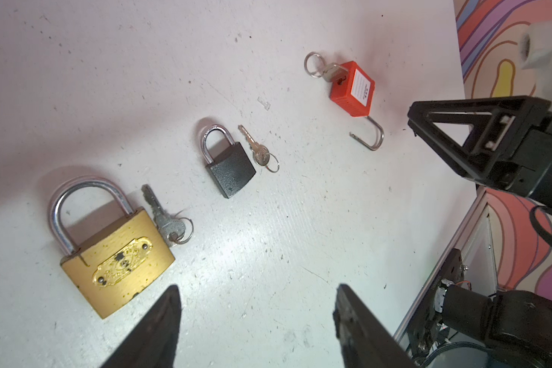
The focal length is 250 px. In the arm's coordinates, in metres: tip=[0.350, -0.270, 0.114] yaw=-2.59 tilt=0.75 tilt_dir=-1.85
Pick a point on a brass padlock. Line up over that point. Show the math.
Brass padlock: at (119, 260)
Where the gripper would land: (173, 238)
Error right in the image ≈ -0.035 m
Error up in the image ≈ -0.003 m
Image right, in the arm's axes = (cos(yaw), sin(yaw)) = (cos(-2.59), sin(-2.59)) = (-0.852, -0.524)
Image up, in the arm's axes = (-sin(yaw), cos(yaw)) = (0.524, -0.852)
Move = error right × image right + error up × image up = -0.035 × (-0.852, -0.524) + (-0.003) × (0.524, -0.852) = (0.028, 0.021) m
Goal = tip + move = (0.350, -0.270) + (0.028, 0.021) = (0.378, -0.249) m
Length of the move = √(0.028² + 0.021²) = 0.035 m
Lined up before the move (within 0.02 m)? 0.035 ≥ 0.02, so no
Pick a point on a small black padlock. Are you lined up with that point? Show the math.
Small black padlock: at (231, 169)
Where the gripper would land: (173, 238)
Error right in the image ≈ 0.041 m
Error up in the image ≈ 0.044 m
Image right, in the arm's axes = (cos(yaw), sin(yaw)) = (cos(-2.59), sin(-2.59)) = (-0.852, -0.524)
Image up, in the arm's axes = (-sin(yaw), cos(yaw)) = (0.524, -0.852)
Move = error right × image right + error up × image up = 0.041 × (-0.852, -0.524) + 0.044 × (0.524, -0.852) = (-0.012, -0.059) m
Goal = tip + move = (0.350, -0.270) + (-0.012, -0.059) = (0.338, -0.329) m
Length of the move = √((-0.012)² + (-0.059)²) = 0.060 m
Lined up (within 0.02 m)? 0.060 ≥ 0.02, so no
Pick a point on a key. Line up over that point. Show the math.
Key: at (171, 226)
Where the gripper would land: (173, 238)
Error right in the image ≈ -0.001 m
Error up in the image ≈ 0.008 m
Image right, in the arm's axes = (cos(yaw), sin(yaw)) = (cos(-2.59), sin(-2.59)) = (-0.852, -0.524)
Image up, in the arm's axes = (-sin(yaw), cos(yaw)) = (0.524, -0.852)
Move = error right × image right + error up × image up = -0.001 × (-0.852, -0.524) + 0.008 × (0.524, -0.852) = (0.005, -0.006) m
Goal = tip + move = (0.350, -0.270) + (0.005, -0.006) = (0.355, -0.276) m
Length of the move = √(0.005² + (-0.006)²) = 0.008 m
Lined up before the move (within 0.02 m)? 0.008 < 0.02, so yes
